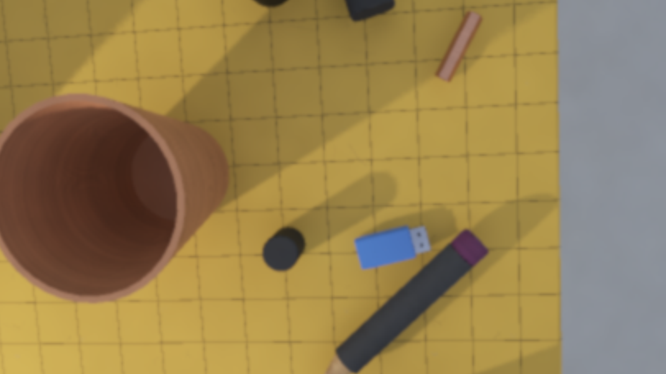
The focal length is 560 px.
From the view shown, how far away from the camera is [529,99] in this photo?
305mm

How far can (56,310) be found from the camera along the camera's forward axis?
1.161ft

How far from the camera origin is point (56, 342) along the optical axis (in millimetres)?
357

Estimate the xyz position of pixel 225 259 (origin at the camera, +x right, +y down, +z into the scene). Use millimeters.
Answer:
(-64, 43, 337)

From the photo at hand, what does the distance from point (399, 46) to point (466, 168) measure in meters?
0.077

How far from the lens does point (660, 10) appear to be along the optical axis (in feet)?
3.307

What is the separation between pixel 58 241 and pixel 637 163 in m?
1.049

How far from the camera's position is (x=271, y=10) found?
0.315 meters

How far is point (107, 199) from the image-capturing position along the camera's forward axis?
0.308 m

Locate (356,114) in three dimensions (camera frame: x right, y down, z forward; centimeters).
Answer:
(1.4, -4.1, 31.7)

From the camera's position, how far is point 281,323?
0.338m

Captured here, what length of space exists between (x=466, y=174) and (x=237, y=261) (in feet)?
0.468

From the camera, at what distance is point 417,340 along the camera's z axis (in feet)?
1.082
